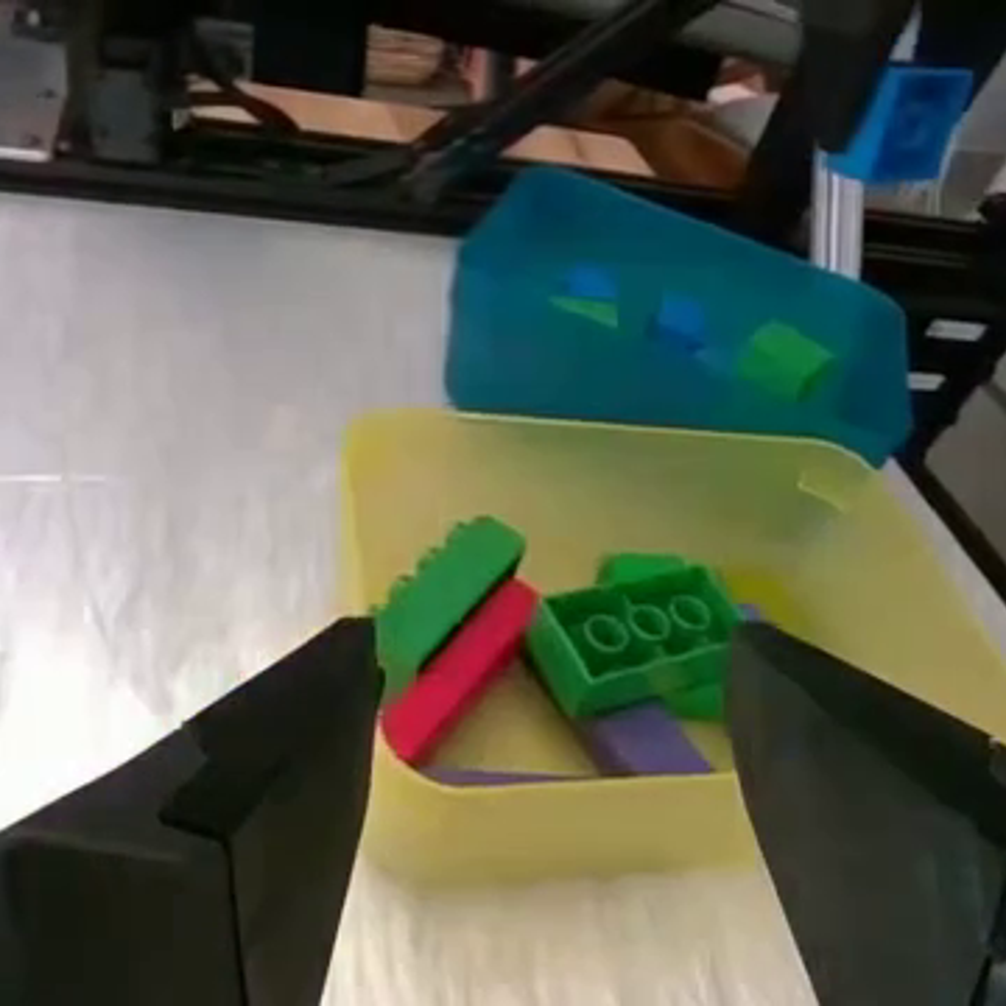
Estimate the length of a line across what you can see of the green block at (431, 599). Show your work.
Actual size: about 2.2 cm
Endpoints: (406, 576), (460, 625)
Size in pixels = sqrt((460 - 406)^2 + (625 - 576)^2) = 73 px
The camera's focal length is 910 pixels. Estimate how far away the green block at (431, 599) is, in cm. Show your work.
Distance from the camera = focal length * actual size / size in pixels = 910 * 2.2 / 73 = 27.4 cm
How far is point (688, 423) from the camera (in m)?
0.359
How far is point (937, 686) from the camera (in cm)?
28.5
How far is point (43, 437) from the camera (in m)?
0.328
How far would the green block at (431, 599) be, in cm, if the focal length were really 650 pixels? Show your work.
Distance from the camera = focal length * actual size / size in pixels = 650 * 2.2 / 73 = 19.6 cm
